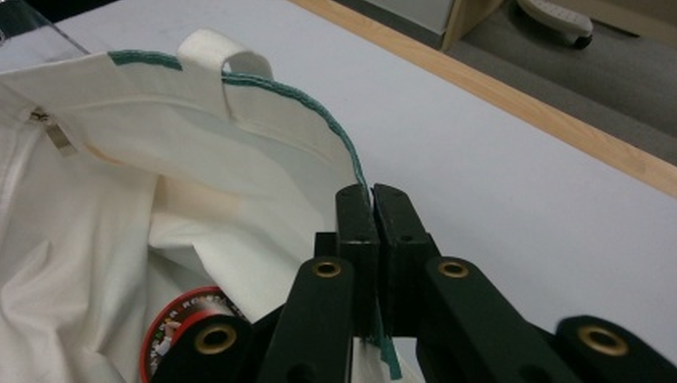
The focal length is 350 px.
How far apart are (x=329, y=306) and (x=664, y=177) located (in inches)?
19.22

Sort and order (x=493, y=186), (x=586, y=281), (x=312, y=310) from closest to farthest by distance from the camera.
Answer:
(x=312, y=310), (x=586, y=281), (x=493, y=186)

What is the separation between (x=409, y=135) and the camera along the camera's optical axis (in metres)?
0.379

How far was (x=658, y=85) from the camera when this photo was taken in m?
1.400

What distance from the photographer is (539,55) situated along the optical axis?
1.492m

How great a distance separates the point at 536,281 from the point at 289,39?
0.411m

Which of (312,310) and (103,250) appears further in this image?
(103,250)

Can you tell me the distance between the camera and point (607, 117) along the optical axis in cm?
128.8

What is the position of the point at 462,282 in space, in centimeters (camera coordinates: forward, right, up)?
(6.5, 2.3, -1.7)

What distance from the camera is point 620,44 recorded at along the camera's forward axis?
155.9cm

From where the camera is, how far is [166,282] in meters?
0.260

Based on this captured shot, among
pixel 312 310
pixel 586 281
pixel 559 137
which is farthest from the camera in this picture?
pixel 559 137

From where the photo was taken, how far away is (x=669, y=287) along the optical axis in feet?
0.951

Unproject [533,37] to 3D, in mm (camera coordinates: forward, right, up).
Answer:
(1570, 885, 700)

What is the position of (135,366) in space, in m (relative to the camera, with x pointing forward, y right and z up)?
(0.231, -0.135, -0.117)

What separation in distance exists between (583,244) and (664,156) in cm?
126.7

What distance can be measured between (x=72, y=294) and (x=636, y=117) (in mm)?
1705

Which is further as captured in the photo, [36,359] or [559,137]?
[559,137]

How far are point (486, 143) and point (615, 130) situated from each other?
1.224 m

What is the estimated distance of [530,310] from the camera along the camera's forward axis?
27.4cm

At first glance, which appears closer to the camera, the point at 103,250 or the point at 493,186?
the point at 103,250

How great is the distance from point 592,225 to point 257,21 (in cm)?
48.2

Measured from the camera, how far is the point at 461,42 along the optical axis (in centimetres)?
152.9
